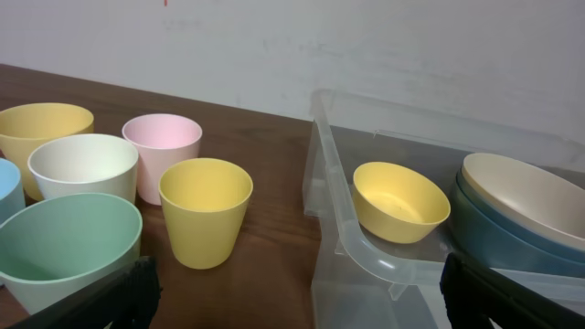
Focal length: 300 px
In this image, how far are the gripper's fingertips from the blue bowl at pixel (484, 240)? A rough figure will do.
31 cm

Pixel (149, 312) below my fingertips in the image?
yes

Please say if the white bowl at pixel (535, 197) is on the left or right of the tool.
right

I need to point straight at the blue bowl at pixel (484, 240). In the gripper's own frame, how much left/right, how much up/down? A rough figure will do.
right 21 cm; down 14 cm

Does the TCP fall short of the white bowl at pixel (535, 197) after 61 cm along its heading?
no

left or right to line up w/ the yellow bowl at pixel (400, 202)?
right

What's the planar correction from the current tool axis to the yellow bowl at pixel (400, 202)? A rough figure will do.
right 15 cm; down 15 cm

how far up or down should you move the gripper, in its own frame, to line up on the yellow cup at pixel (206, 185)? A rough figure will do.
down 7 cm

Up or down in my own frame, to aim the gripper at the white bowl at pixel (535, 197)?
down

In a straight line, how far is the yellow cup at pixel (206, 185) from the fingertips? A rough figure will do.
22 cm

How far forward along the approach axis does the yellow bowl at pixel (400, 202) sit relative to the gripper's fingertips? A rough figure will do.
27 cm

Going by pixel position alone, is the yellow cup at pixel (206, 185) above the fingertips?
yes

